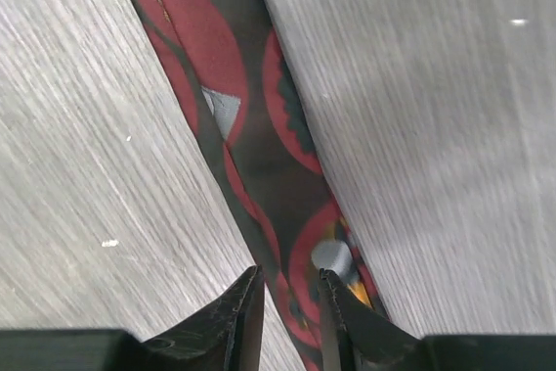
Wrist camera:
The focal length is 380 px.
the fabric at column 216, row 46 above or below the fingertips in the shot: above
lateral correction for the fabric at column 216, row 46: left
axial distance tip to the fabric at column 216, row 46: 0.062 meters
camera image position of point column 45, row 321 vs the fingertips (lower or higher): lower
